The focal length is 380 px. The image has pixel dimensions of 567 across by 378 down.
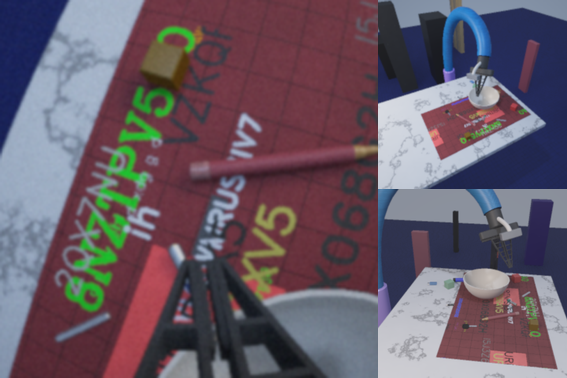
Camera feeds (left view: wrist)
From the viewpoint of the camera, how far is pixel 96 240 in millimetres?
287

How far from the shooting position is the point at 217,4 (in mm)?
288

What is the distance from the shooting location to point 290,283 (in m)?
0.262

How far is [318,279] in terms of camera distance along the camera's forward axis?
25.9 centimetres

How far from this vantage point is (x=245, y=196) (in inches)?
10.72

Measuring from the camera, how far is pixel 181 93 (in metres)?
0.286

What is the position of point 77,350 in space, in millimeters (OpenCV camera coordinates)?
(-88, 136, 282)

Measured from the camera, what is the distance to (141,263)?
0.280m

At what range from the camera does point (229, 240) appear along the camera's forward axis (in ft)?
0.891

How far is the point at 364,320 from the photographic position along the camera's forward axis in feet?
0.731
